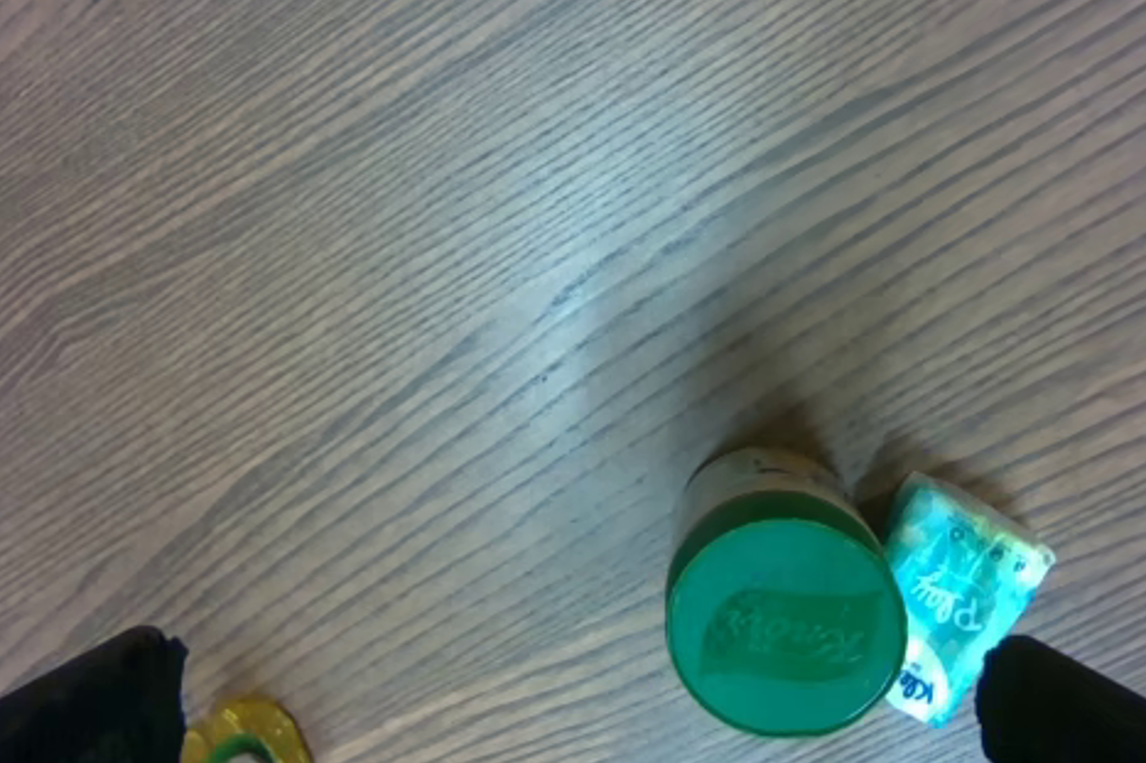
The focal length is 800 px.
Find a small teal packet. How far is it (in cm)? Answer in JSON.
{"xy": [970, 567], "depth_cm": 26.4}
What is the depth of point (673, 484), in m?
0.299
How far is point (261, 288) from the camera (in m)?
0.306
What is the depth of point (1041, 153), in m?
0.265
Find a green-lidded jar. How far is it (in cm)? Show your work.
Pixel: (786, 602)
Endpoints: (668, 592), (896, 592)
Size in the image = 896 - 668 = 228 px
Actual size ≈ 6.0 cm
Depth = focal length × actual size / size in the image = 800 × 6.0 / 228 = 21.1 cm
